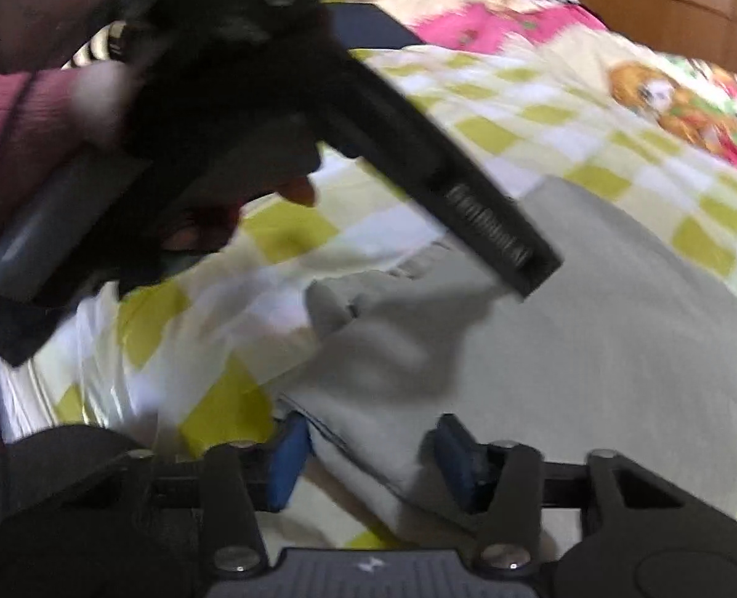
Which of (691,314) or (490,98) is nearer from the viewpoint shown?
(691,314)

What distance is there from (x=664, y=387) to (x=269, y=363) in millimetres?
193

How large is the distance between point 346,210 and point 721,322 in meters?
0.256

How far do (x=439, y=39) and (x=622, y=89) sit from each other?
35.2cm

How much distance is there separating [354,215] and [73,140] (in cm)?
21.1

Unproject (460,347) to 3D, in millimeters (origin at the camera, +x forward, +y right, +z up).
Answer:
(185, 38, -20)

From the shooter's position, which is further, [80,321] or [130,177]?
[80,321]

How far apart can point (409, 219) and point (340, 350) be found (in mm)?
146

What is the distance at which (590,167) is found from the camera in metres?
0.361

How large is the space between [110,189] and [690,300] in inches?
11.63

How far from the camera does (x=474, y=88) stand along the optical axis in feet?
1.702

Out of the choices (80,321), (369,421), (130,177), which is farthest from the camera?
(80,321)

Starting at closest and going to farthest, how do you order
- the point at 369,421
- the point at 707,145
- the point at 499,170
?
the point at 369,421, the point at 499,170, the point at 707,145

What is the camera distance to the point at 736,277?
0.258m

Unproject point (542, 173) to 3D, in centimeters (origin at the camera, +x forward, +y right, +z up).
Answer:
(35.4, 14.4, 10.6)

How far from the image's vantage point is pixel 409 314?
7.73 inches

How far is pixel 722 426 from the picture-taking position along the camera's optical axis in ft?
0.570

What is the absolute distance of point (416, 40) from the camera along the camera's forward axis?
75.4 centimetres

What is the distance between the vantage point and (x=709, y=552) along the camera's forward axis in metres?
0.045

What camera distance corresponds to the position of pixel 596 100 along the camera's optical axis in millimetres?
497

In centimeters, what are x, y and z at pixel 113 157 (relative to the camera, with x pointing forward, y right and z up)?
(11.4, -7.4, 4.2)

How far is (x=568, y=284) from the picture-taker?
0.231 m

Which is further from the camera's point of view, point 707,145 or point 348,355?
point 707,145
